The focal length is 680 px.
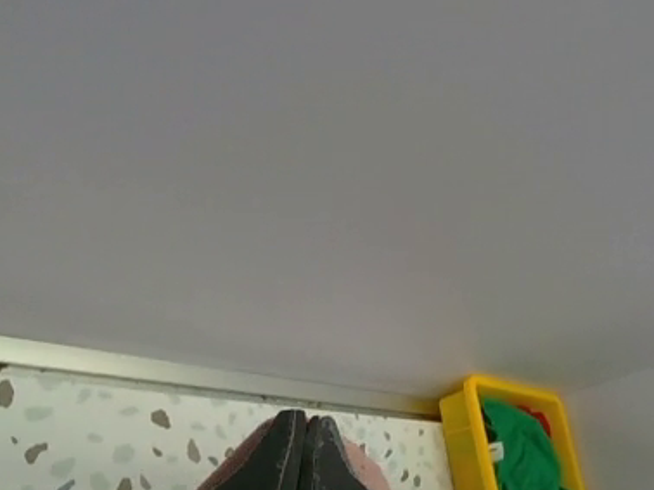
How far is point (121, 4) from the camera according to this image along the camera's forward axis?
27.0 centimetres

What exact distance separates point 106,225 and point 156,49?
14.6cm

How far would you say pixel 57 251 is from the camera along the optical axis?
0.424 metres

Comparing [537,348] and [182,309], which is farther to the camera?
[537,348]

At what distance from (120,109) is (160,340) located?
288 mm

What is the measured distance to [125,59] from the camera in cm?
29.5

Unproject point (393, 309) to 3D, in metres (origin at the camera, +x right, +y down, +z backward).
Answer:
(0.058, 0.056, -0.587)

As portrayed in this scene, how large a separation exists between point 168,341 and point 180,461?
10.1 centimetres

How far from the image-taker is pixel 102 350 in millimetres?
557

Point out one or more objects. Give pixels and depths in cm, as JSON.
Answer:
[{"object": "yellow tray", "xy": [474, 487], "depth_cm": 77.4}]

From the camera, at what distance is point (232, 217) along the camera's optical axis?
0.418 m

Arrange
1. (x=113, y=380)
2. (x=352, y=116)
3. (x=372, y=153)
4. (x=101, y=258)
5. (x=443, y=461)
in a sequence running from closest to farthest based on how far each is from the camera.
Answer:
(x=352, y=116)
(x=372, y=153)
(x=101, y=258)
(x=113, y=380)
(x=443, y=461)

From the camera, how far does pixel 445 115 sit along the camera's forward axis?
359 mm

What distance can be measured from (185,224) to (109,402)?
0.663 feet

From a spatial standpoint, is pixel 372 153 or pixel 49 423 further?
pixel 49 423

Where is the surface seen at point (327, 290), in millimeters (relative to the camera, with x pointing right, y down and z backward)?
(1, 36, -533)

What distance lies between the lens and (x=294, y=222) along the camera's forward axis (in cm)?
43.5

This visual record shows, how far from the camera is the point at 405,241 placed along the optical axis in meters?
0.479
